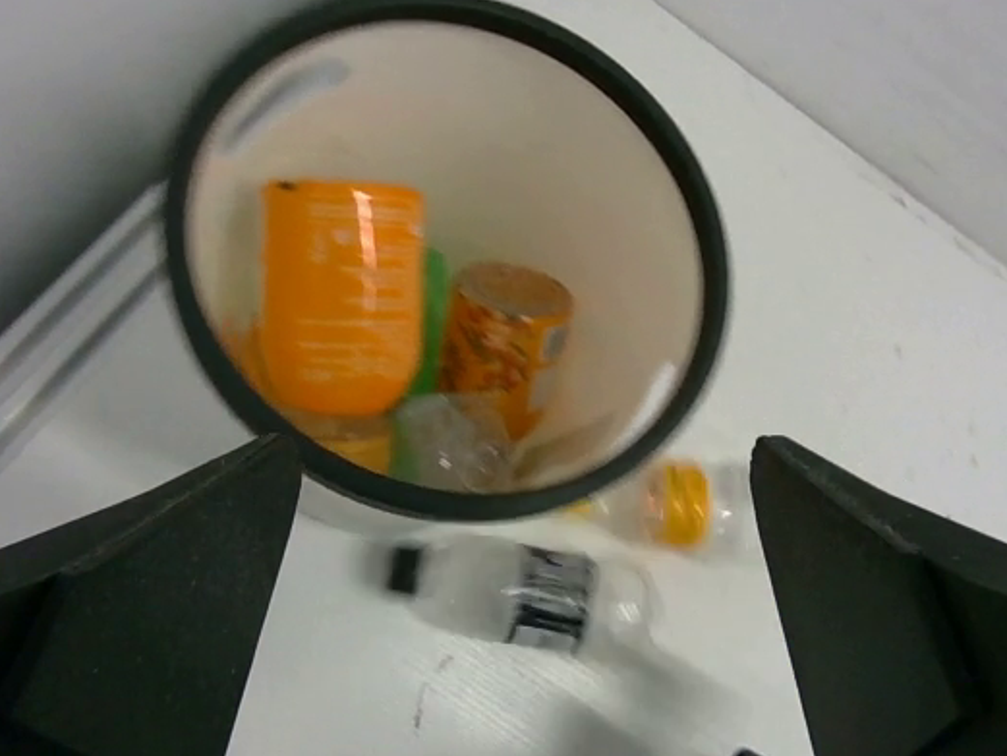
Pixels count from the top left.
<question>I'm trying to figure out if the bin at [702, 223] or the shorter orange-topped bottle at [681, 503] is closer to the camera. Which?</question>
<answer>The bin is nearer the lens.</answer>
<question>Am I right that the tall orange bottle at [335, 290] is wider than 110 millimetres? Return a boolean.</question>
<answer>false</answer>
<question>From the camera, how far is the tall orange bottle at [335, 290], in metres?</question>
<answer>Looks like 0.274 metres.</answer>
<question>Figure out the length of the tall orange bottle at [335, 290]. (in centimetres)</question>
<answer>Roughly 8.7 centimetres.</answer>
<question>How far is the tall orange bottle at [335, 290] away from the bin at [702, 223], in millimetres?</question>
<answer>Estimated: 140 millimetres.</answer>
